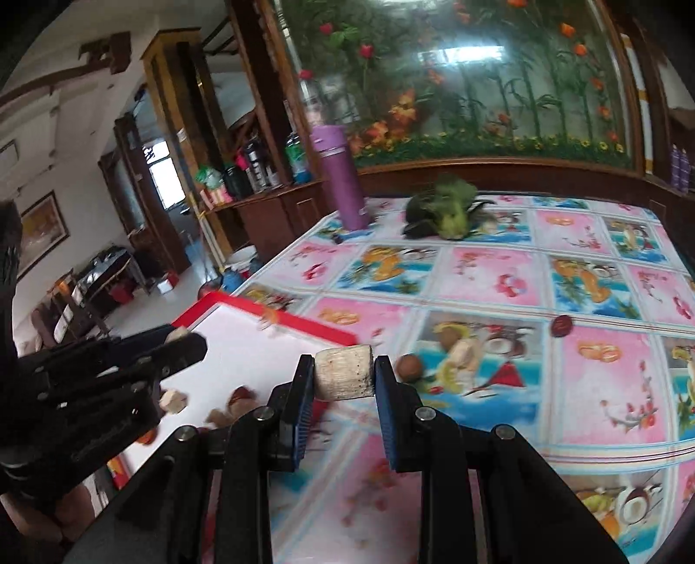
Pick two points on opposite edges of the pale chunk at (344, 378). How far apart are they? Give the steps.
Actual size ≈ 2.5 cm
Edge pixels: (341, 347), (347, 400)
Size in pixels = √((347 - 341)² + (400 - 347)²) = 53 px
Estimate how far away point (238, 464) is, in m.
0.056
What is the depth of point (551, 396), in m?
0.153
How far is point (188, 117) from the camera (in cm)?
148.8
